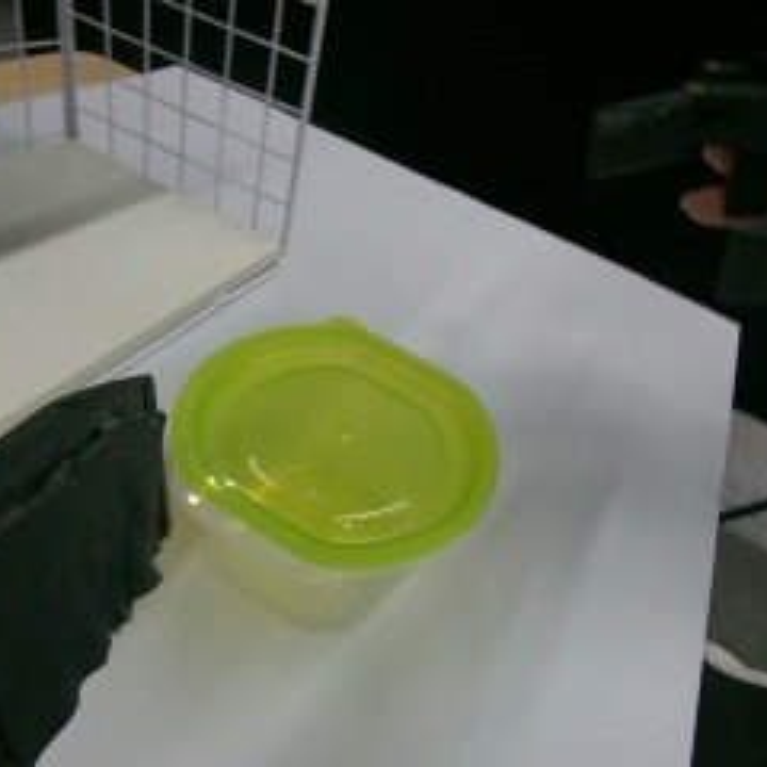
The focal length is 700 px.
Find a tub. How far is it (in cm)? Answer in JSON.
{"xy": [337, 458], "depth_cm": 22.4}
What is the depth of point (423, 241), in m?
0.471
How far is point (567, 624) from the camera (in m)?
0.269
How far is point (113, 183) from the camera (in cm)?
38.9
